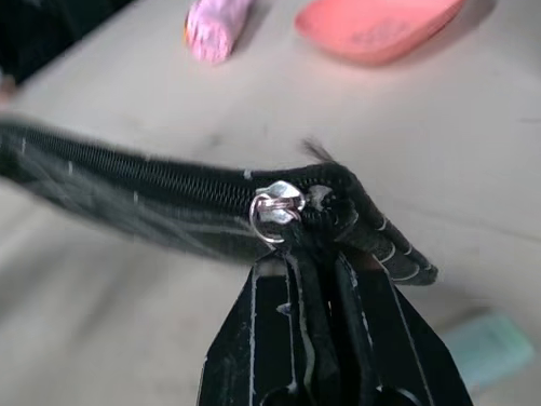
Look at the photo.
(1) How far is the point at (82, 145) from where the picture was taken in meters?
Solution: Its depth is about 0.14 m.
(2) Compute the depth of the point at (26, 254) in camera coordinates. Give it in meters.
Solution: 0.34 m, roughly.
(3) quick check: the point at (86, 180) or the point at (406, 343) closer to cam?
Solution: It's the point at (406, 343).
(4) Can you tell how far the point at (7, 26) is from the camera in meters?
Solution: Roughly 0.89 m.
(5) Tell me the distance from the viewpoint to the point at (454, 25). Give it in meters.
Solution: 0.37 m or so.
